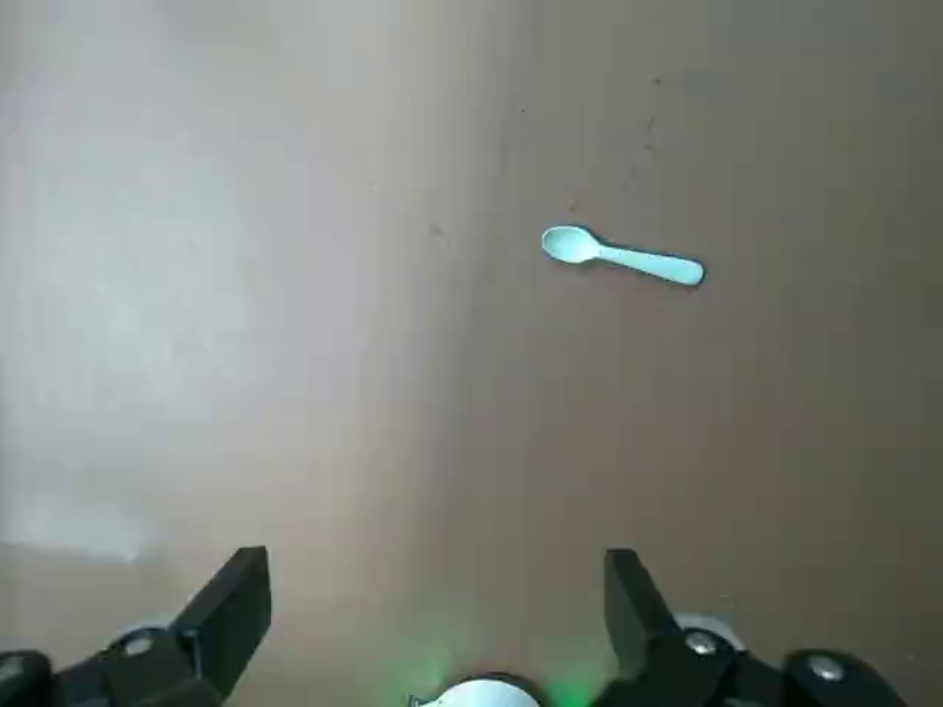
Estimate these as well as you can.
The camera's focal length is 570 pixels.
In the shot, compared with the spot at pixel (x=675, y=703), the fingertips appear higher.
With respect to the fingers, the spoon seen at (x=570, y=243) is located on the right.
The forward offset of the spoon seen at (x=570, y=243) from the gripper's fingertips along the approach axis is 40.9 cm.
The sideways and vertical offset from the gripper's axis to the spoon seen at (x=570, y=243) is 10.1 cm right and 11.6 cm up.
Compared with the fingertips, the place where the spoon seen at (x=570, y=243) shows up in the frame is higher.
